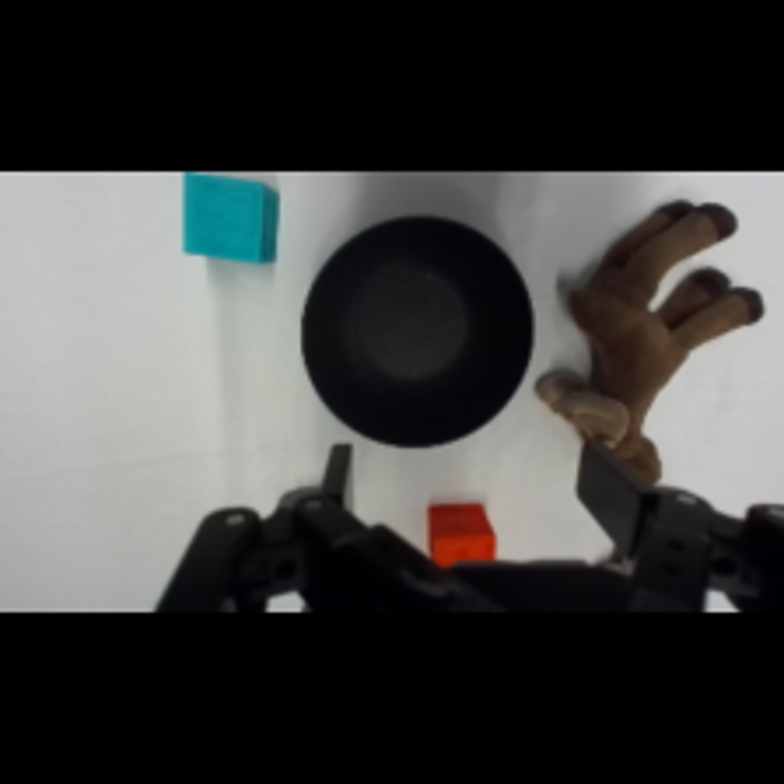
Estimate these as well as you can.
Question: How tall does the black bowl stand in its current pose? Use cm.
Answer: Approx. 5.8 cm.

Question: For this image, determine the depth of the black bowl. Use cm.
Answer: Approx. 38.3 cm.

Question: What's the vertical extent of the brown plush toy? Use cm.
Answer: Approx. 6.8 cm.

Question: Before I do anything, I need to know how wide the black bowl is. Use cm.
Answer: Approx. 17.8 cm.

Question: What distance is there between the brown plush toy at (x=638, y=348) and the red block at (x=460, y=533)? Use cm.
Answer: Approx. 22.0 cm.

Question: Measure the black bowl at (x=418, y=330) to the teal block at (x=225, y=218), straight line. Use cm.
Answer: Approx. 17.8 cm.

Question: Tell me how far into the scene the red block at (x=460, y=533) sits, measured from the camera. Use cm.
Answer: Approx. 39.3 cm.

